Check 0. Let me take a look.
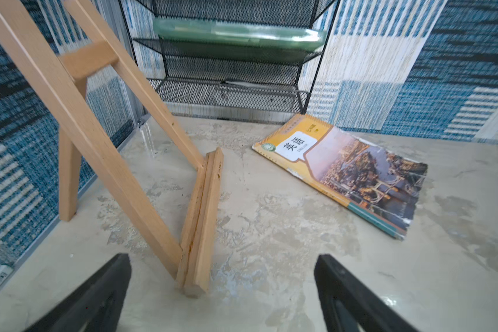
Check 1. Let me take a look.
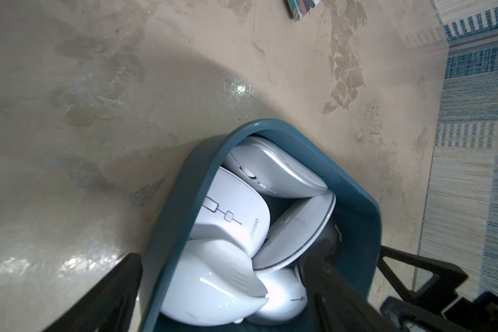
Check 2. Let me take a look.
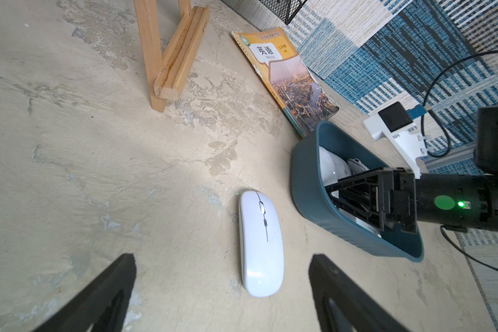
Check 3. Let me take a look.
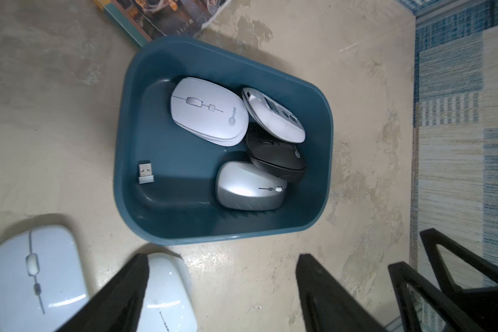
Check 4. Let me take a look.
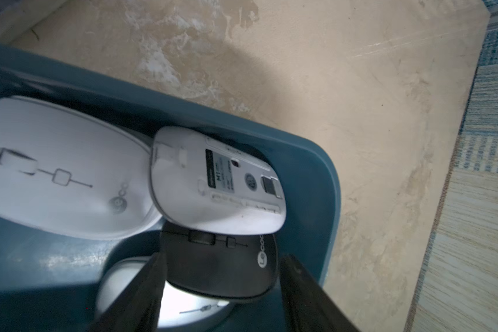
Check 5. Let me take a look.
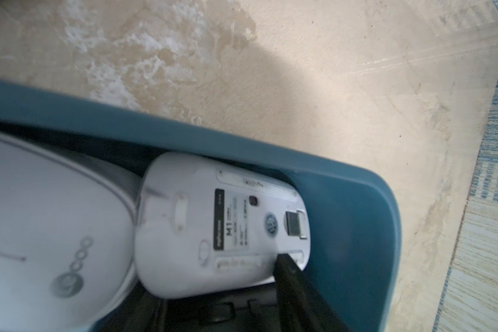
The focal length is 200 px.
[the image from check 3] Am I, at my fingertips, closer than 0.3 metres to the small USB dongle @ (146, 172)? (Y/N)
Y
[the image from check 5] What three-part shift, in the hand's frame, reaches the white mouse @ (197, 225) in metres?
Left by 0.010 metres, up by 0.036 metres, back by 0.012 metres
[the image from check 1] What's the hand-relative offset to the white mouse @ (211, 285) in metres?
Left by 0.008 metres, down by 0.031 metres, forward by 0.008 metres
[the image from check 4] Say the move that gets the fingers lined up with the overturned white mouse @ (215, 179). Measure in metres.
Left by 0.006 metres, up by 0.026 metres
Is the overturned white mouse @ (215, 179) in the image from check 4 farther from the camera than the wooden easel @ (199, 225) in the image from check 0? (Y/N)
N
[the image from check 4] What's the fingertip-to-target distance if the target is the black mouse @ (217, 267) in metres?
0.029 metres
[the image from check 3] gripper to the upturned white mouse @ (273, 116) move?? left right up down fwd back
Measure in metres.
Right by 0.056 metres, up by 0.021 metres, forward by 0.156 metres
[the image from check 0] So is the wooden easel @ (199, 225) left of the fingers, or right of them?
Left
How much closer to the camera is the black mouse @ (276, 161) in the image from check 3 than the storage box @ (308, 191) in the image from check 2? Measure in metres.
0.036 metres
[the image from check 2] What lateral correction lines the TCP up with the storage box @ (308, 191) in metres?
Right by 0.116 metres
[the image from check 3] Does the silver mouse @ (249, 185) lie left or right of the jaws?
Right
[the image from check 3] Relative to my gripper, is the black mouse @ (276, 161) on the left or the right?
Right
